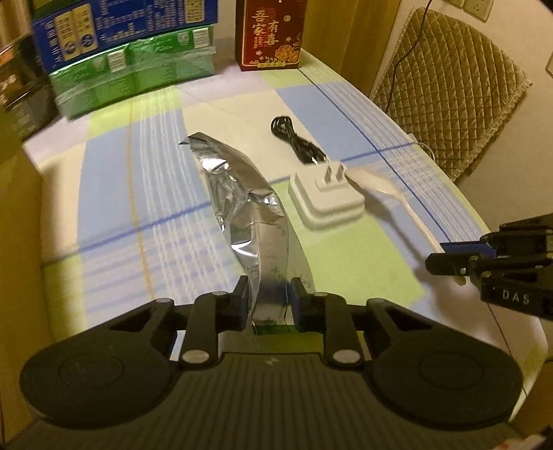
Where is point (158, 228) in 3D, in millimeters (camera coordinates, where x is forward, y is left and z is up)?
(219, 104, -8)

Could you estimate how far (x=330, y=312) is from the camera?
8.6 cm

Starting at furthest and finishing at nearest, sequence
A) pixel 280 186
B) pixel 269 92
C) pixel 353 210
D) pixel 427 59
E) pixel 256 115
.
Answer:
pixel 427 59
pixel 269 92
pixel 256 115
pixel 280 186
pixel 353 210

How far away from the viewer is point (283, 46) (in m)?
0.354

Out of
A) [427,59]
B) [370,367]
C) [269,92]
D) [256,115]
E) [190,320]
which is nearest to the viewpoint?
[370,367]

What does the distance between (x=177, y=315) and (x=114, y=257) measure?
0.152 metres

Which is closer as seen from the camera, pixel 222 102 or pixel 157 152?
pixel 157 152

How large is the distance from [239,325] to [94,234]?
0.644ft

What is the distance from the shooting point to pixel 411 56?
1.902 ft

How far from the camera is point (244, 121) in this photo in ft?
1.013

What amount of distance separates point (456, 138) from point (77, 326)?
0.856 meters

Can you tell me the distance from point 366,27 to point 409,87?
23.4 cm

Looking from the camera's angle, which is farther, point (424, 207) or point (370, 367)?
point (424, 207)

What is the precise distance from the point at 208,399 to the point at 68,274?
22.4 centimetres

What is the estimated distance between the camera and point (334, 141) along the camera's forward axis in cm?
30.5

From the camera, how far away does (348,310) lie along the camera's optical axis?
0.283 feet

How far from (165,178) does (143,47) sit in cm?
21.4

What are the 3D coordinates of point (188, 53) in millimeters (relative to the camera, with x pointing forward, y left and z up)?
(312, 125, 249)

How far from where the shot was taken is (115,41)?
0.800ft

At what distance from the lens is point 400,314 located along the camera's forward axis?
0.080 meters

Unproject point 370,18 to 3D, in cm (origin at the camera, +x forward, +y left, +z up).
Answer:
(57.7, -30.6, 62.8)

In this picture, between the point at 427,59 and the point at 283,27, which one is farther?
the point at 427,59

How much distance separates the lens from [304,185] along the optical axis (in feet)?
0.752
